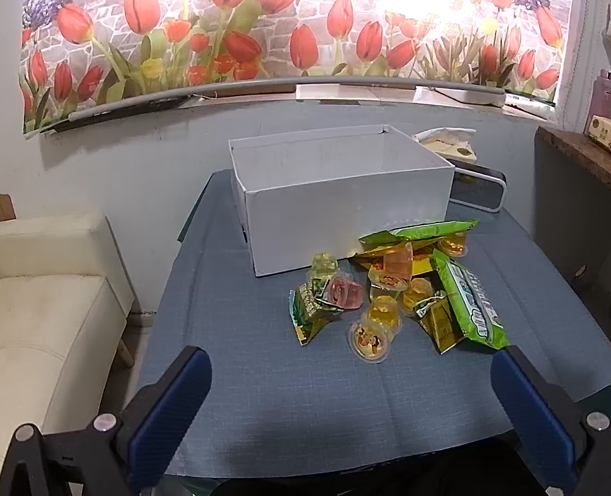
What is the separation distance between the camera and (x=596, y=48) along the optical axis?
56.4 centimetres

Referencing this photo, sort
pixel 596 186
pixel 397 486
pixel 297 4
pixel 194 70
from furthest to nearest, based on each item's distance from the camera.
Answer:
pixel 596 186 > pixel 194 70 > pixel 297 4 > pixel 397 486

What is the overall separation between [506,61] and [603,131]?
0.337 m

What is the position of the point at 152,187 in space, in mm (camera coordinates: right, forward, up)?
(-403, 817, 155)

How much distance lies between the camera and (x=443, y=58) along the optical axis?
0.665 metres

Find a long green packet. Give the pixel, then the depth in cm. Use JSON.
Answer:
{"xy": [429, 231], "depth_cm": 39.4}

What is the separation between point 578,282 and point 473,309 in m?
1.286

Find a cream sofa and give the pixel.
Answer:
(1, 327)

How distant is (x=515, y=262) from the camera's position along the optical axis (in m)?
0.441

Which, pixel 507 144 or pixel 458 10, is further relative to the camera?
pixel 507 144

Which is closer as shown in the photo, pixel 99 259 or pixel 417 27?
pixel 417 27

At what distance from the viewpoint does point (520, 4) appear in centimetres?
56.0

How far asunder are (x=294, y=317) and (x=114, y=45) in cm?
68.8

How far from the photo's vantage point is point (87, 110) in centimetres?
61.6

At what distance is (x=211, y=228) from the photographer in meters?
0.529

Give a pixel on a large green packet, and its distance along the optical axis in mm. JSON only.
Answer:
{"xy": [470, 309], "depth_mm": 327}

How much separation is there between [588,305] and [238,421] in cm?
154.5

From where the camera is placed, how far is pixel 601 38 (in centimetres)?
53.9

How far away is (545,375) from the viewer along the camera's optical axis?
0.285 metres

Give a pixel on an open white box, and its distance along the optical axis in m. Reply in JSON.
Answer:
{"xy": [343, 205], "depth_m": 0.411}

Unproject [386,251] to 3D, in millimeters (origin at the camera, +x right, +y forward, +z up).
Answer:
(94, 390, -4)
